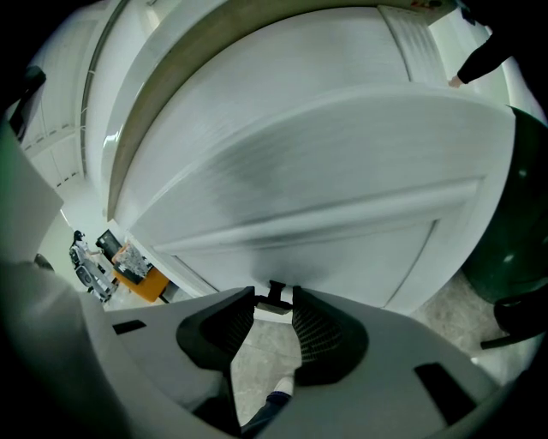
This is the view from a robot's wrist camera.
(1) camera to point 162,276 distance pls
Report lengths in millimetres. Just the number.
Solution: 775
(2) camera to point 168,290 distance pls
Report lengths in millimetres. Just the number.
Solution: 877
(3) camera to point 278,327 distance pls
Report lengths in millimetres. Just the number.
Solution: 486
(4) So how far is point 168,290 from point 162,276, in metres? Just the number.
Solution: 0.216
